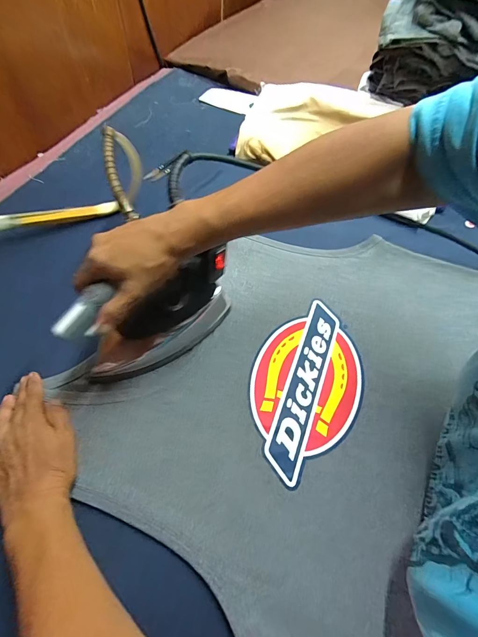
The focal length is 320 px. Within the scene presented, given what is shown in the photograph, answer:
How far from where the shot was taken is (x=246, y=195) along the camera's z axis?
26.5 cm

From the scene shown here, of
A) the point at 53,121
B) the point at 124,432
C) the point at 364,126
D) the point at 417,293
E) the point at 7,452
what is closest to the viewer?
the point at 364,126

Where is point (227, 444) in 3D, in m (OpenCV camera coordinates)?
(-0.013, 0.142, 0.357)

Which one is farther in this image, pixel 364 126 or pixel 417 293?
pixel 417 293

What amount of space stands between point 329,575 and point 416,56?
0.84m

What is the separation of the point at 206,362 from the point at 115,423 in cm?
12.4

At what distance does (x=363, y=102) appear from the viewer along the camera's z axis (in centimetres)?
63.1

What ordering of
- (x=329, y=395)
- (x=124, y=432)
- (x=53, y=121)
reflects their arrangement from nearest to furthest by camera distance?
1. (x=124, y=432)
2. (x=329, y=395)
3. (x=53, y=121)

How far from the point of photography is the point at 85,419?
1.167 feet

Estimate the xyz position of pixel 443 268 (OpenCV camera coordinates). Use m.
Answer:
(0.320, -0.078, 0.495)

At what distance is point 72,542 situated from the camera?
24.4 cm

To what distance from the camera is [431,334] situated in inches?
17.29

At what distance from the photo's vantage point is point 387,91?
662 millimetres

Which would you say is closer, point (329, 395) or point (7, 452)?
point (7, 452)

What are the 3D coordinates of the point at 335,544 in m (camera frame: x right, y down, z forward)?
(0.096, 0.225, 0.314)

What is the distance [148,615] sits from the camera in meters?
0.28

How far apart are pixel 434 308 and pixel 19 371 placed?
61.5 cm

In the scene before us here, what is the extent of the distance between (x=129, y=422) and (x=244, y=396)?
136 mm

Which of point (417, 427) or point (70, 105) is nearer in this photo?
point (417, 427)

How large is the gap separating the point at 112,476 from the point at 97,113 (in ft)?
2.25

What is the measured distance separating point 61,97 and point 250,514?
2.435ft

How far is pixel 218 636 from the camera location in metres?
0.28

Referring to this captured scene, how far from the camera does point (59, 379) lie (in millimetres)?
375
